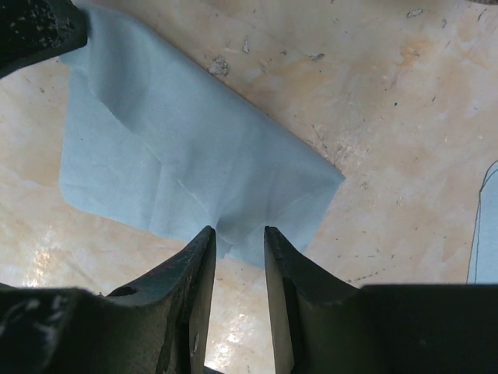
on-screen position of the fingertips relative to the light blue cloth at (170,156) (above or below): below
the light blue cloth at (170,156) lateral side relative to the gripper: left
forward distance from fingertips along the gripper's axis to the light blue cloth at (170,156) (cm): 2.6
